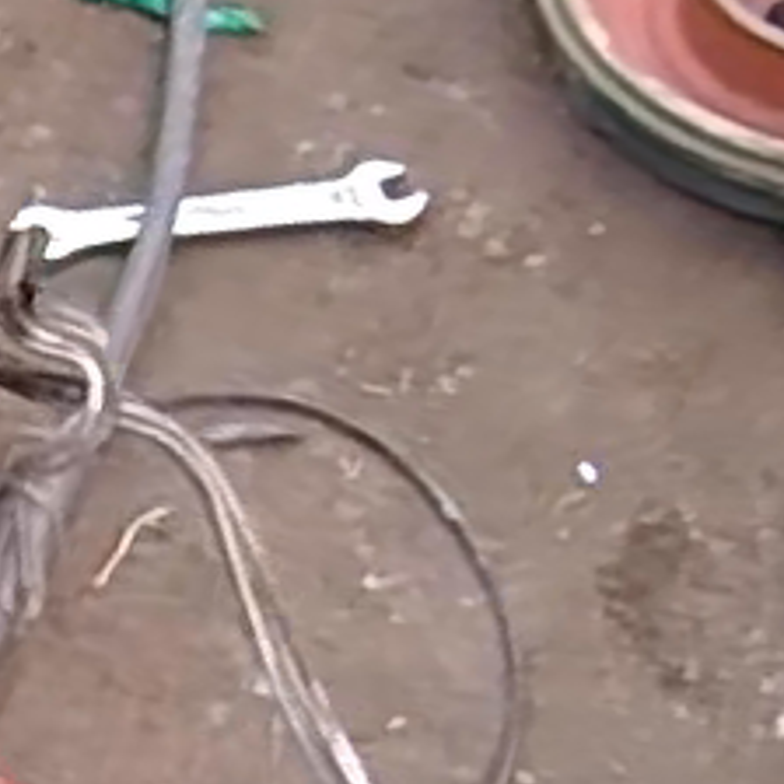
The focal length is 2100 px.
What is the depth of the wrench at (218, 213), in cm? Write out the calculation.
Opposite edges: (8, 232), (428, 190)
Actual span parallel to the image plane ≈ 12.3 cm
Span in the image = √((428 − 8)² + (232 − 190)²) = 422 px
Depth = focal length × actual span ÷ span in the image = 2100 × 12.3 ÷ 422 = 61.2 cm
